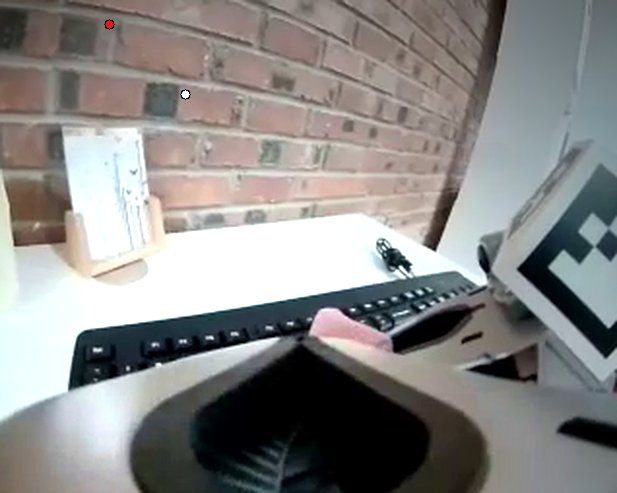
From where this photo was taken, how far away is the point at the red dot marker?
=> ~21.0cm
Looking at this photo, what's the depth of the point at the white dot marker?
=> ~30.6cm
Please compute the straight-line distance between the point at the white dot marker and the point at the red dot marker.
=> ~11.9cm
